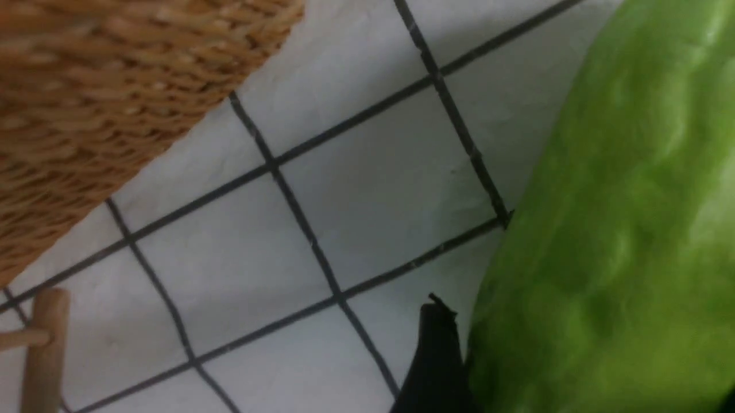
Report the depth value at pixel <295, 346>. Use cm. 14.5 cm
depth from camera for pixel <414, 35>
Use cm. 12.0 cm
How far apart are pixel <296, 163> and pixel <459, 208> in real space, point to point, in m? 0.043 m
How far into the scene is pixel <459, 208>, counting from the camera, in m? 0.128 m
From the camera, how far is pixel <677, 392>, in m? 0.076 m
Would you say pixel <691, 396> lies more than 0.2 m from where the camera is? No
